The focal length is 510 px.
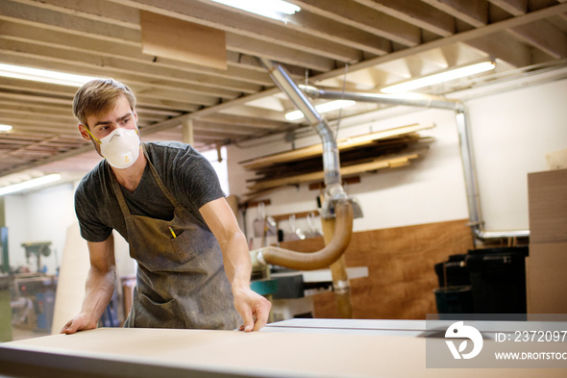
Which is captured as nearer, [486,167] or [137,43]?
[137,43]

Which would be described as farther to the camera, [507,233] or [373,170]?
[373,170]

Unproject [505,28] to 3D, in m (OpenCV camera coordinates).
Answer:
(1.72, -1.24, 4.01)

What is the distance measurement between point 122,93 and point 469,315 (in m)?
3.77

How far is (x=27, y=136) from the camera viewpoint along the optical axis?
637 cm

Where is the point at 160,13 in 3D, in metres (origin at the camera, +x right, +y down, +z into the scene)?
(-0.84, -1.19, 3.46)

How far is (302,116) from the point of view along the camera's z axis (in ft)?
20.2

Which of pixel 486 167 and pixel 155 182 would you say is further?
pixel 486 167

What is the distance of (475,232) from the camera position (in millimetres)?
5594

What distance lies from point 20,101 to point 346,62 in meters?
3.19

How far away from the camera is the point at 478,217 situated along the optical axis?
5.62 m

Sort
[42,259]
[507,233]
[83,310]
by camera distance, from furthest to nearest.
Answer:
1. [42,259]
2. [507,233]
3. [83,310]

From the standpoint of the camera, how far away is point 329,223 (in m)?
5.15

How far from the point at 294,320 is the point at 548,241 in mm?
2020

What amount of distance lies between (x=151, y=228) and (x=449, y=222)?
4.82 m

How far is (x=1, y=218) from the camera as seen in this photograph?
472cm

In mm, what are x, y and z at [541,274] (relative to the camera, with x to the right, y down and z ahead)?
(1429, 475, 2836)

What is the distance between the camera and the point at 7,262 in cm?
575

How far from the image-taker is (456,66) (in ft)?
15.8

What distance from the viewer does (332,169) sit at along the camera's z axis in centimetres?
516

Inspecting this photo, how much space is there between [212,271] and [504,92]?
16.1 feet

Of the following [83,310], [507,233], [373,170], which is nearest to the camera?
[83,310]

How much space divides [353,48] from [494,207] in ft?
8.16
